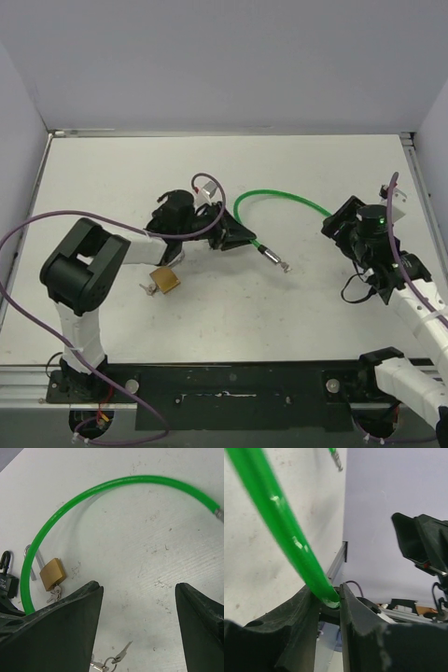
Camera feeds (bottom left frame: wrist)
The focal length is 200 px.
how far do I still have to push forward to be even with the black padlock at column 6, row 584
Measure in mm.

171 mm

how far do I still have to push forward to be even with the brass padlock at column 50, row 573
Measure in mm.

158 mm

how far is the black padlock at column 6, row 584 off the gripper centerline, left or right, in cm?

left 30.7 cm

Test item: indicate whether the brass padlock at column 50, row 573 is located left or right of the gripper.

left

